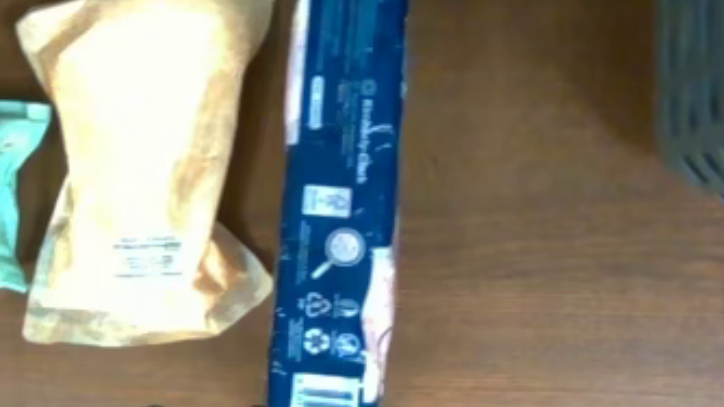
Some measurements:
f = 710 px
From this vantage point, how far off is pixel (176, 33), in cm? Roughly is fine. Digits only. 39
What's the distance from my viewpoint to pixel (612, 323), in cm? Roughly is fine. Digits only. 41
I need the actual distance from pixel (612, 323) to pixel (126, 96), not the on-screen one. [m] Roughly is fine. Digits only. 0.30
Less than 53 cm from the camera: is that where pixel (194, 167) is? yes
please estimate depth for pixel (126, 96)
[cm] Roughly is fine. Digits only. 38
